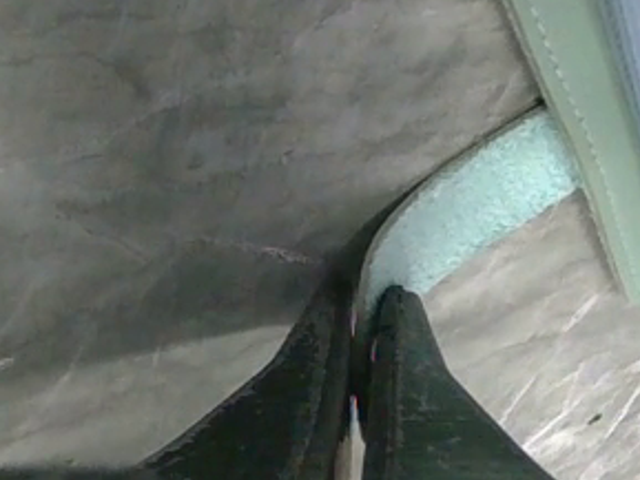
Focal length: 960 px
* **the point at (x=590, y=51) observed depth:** 13 centimeters
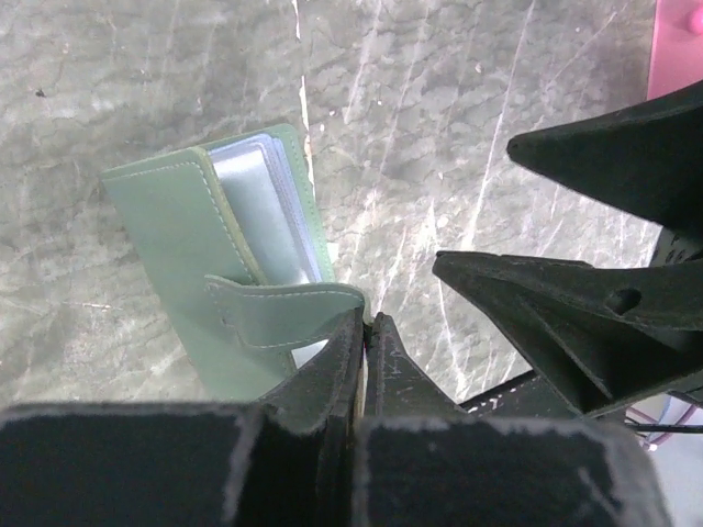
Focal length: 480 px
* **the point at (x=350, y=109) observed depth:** 24 centimeters
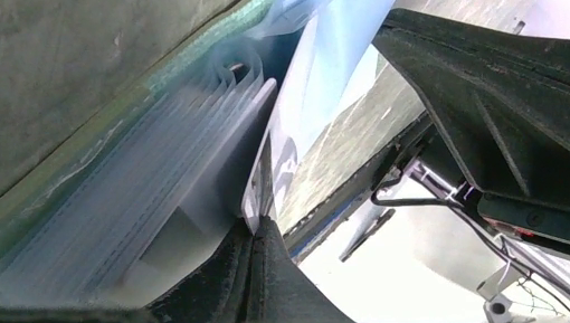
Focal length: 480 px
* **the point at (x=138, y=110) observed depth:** 10 centimeters
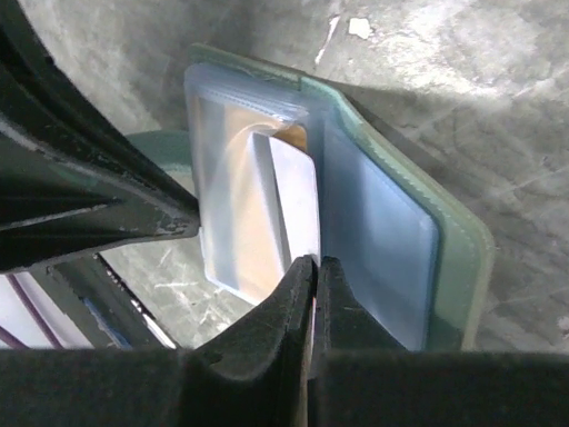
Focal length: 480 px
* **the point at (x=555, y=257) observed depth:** 13 centimeters
